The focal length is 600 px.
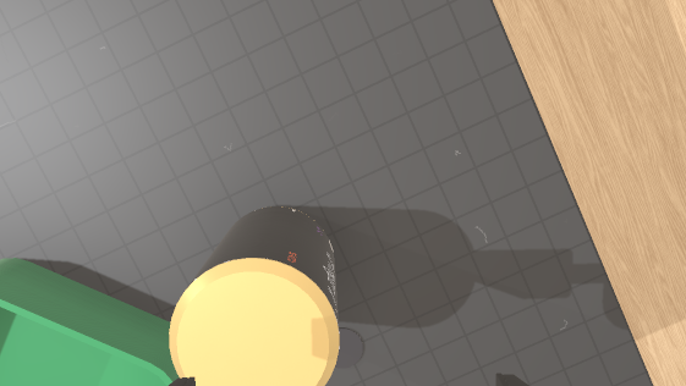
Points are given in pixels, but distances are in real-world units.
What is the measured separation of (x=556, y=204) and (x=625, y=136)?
1.030 m

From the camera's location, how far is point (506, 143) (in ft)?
1.129

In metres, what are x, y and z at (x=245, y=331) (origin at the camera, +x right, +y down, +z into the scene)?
(-0.037, 0.053, 0.229)

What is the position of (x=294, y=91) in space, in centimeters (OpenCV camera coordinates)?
(-2.7, -5.7, 33.6)

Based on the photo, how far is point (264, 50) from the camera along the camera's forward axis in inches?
13.07

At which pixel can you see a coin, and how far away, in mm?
[349,348], 357 mm

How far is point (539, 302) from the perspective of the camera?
35.9cm

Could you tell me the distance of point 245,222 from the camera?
0.307 m

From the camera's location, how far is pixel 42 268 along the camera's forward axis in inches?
13.58

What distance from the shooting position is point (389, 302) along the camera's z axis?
1.168ft

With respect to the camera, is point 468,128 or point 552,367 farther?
point 552,367

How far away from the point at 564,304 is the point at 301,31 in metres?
0.219

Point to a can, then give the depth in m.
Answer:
[261, 314], 0.228 m

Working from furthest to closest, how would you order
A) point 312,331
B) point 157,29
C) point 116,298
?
1. point 116,298
2. point 157,29
3. point 312,331

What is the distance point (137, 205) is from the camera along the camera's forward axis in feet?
1.124

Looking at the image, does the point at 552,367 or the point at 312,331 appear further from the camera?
the point at 552,367

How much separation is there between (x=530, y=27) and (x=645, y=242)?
0.516 m

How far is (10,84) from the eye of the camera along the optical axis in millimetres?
330

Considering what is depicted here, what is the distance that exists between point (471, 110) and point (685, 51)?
1120 mm
